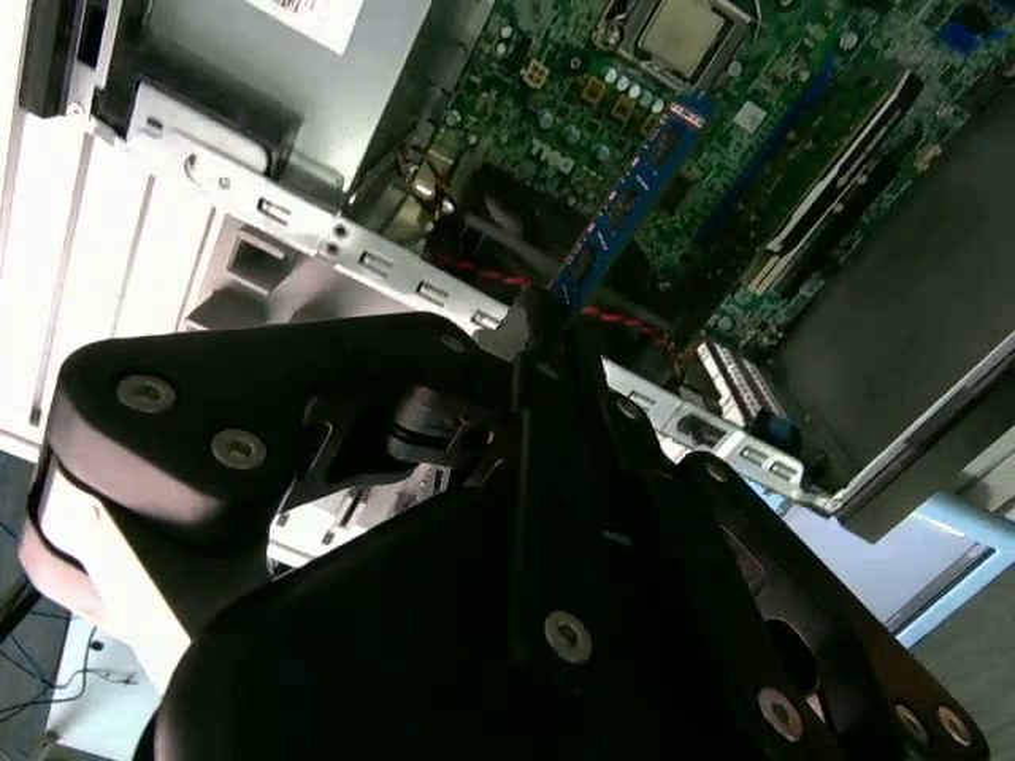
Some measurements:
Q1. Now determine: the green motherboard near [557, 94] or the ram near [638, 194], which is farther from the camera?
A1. The green motherboard.

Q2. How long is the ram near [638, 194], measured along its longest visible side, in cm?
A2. Approx. 5.8 cm.

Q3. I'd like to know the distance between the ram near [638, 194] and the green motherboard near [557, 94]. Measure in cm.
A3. Approx. 21.3 cm.

